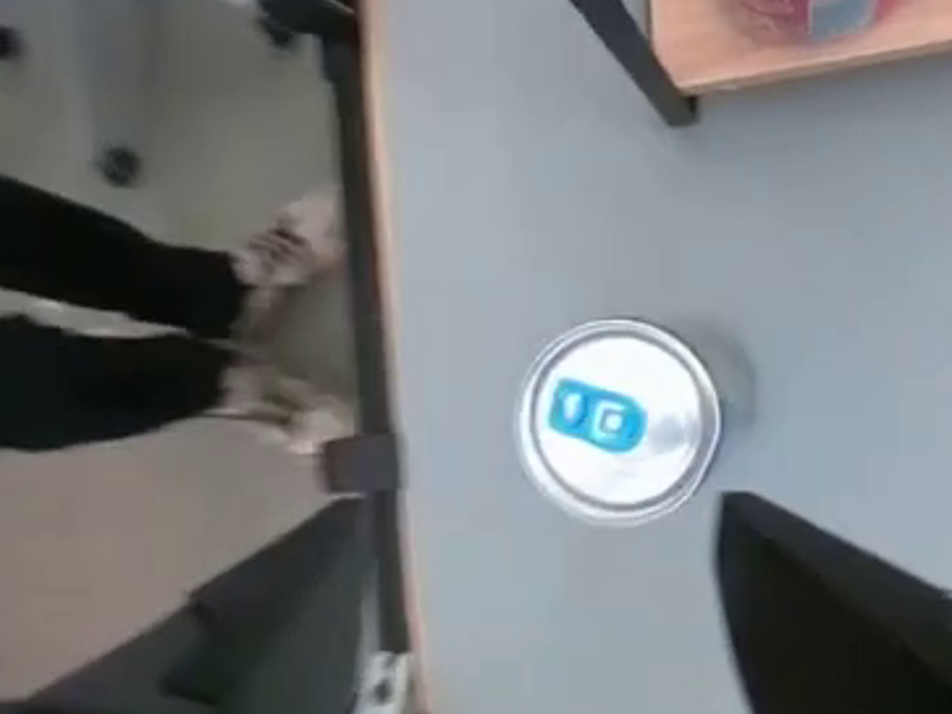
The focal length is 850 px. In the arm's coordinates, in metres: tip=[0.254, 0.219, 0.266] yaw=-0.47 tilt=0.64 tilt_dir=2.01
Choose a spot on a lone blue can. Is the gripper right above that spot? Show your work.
Lone blue can: at (620, 421)
Going straight down, the gripper lands at: (792, 443)
Error right in the picture ~ -0.022 m
Error up in the picture ~ 0.010 m
Picture right, in the arm's axes = (cos(yaw), sin(yaw)) = (cos(-0.47), sin(-0.47)) = (0.892, -0.453)
Picture up, in the arm's axes = (-sin(yaw), cos(yaw)) = (0.453, 0.892)
Move = error right * picture right + error up * picture up = -0.022 * (0.892, -0.453) + 0.010 * (0.453, 0.892) = (-0.015, 0.019) m
Target = tip + move = (0.254, 0.219) + (-0.015, 0.019) = (0.239, 0.238) m
Length of the move = sqrt((-0.015)**2 + 0.019**2) = 0.024 m
Lined up (within 0.02 m)? 0.024 >= 0.02, so no
